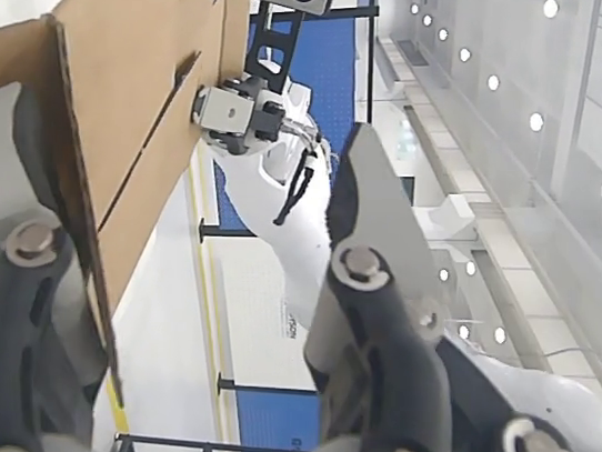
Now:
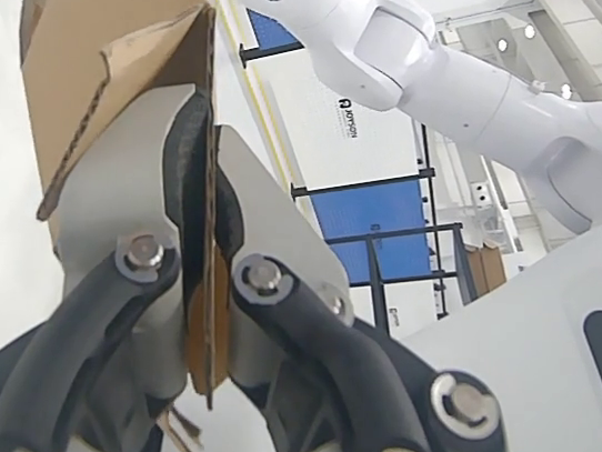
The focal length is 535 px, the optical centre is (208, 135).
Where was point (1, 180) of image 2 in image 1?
hidden
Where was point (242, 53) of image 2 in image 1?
[202, 228]
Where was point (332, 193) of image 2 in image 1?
[258, 393]
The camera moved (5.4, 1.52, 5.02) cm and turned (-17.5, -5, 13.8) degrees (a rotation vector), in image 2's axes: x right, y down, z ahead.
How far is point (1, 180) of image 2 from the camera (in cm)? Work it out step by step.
Match in image 1: hidden, so can't triangulate
Depth by eye ≈ 39.2 cm
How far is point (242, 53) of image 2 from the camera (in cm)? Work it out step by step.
Match in image 1: (202, 228)
Lens distortion: small
Corrected for the turn = (202, 228) rotated by (17.5, 5, -13.8) degrees = (251, 58)
Disparity in x = 251 − 242 = 9 px, too small to triangulate
Depth by eye ≈ 361.8 cm
